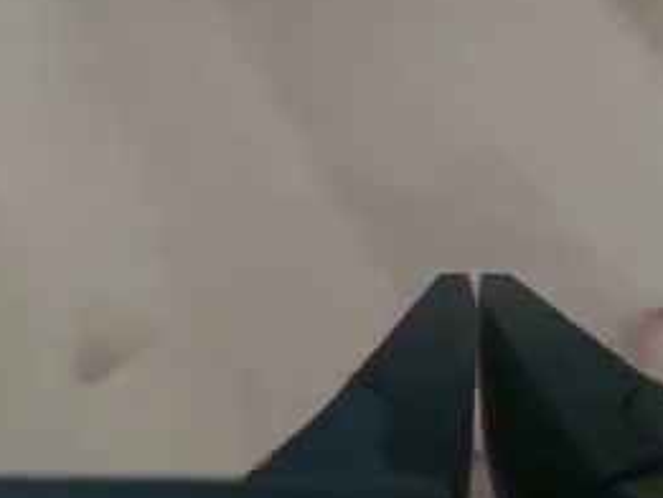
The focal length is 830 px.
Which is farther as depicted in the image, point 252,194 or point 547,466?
point 252,194

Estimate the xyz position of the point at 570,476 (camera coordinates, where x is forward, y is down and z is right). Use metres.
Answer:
(0.072, 0.020, 0.021)

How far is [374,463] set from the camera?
62mm

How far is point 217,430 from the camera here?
233 millimetres

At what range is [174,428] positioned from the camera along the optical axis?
237 mm

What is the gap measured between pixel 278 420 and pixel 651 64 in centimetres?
13.9

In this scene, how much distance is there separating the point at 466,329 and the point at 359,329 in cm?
13.7

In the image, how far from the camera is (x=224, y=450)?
0.232 metres

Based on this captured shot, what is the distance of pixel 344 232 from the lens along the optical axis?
231 mm

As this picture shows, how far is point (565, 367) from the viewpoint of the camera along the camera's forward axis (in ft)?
0.256

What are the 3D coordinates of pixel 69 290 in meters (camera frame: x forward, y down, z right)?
(0.255, 0.012, -0.078)

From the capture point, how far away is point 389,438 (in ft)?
0.214

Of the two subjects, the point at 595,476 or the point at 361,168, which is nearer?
the point at 595,476

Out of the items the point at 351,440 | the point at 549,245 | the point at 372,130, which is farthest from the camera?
the point at 372,130

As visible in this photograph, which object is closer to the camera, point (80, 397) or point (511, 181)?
point (511, 181)

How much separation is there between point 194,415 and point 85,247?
0.205ft

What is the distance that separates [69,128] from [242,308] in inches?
3.34

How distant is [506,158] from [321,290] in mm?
63

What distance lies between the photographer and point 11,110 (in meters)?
0.274

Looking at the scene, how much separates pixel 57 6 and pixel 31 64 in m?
0.021

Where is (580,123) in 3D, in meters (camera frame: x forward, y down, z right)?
(0.216, -0.034, 0.067)

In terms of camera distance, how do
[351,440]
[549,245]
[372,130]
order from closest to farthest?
[351,440] → [549,245] → [372,130]

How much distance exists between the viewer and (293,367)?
230mm
